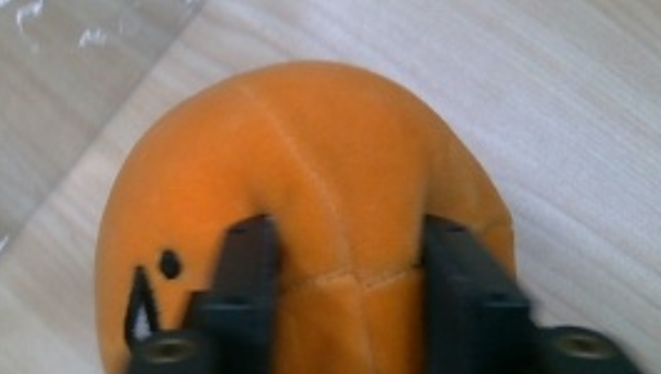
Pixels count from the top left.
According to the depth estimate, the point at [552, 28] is 242 millimetres from the camera.
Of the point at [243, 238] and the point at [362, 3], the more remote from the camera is the point at [362, 3].
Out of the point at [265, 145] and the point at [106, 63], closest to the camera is the point at [265, 145].
